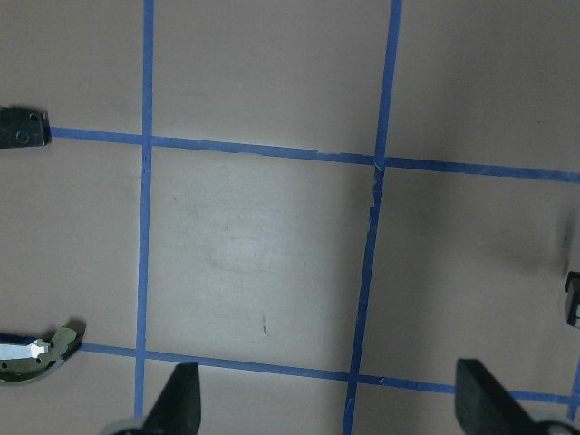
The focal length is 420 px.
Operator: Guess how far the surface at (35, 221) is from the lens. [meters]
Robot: Roughly 0.458 meters.
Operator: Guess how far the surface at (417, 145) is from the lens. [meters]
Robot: Roughly 0.422 meters.
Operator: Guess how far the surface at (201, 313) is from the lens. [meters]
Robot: Roughly 0.467 meters.
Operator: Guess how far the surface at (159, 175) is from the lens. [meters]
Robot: Roughly 0.442 meters.
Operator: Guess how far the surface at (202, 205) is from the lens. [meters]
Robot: Roughly 0.445 meters.
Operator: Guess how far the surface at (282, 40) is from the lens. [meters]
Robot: Roughly 0.412 meters.
